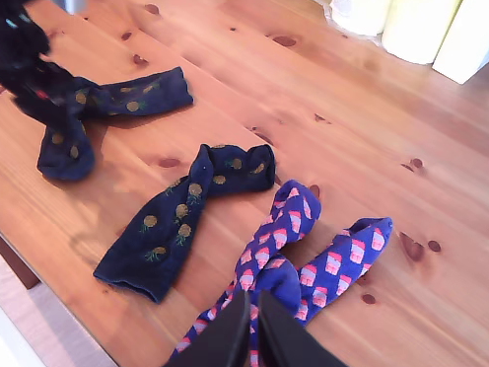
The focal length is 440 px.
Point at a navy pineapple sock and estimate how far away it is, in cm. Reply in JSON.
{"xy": [144, 261], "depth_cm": 46.7}
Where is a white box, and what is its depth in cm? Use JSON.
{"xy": [479, 26], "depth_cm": 62.4}
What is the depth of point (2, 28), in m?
0.395
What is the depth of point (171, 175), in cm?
56.1
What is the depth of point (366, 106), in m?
0.655
